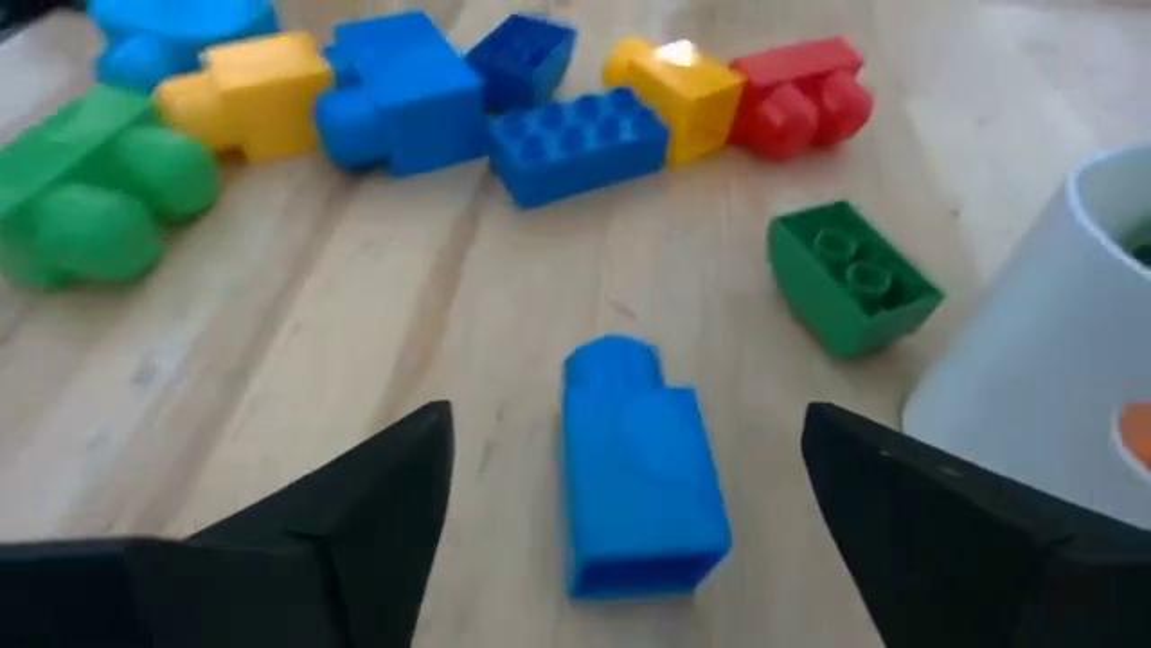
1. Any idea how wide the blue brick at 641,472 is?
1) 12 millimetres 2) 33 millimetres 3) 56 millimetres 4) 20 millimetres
2
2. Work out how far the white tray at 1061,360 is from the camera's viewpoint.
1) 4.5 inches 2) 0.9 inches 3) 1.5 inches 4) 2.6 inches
1
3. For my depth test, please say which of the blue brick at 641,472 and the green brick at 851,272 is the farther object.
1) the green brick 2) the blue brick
1
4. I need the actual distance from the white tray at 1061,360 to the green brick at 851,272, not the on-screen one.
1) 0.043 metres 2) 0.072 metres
2
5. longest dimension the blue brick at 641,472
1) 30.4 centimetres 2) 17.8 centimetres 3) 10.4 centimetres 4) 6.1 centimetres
4
